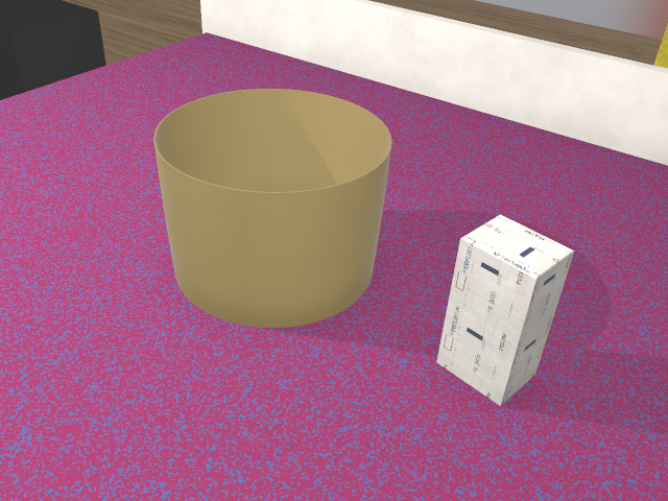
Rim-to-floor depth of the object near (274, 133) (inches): 5.5in
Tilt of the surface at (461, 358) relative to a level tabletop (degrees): 90°
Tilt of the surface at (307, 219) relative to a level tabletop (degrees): 89°
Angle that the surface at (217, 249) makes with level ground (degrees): 88°
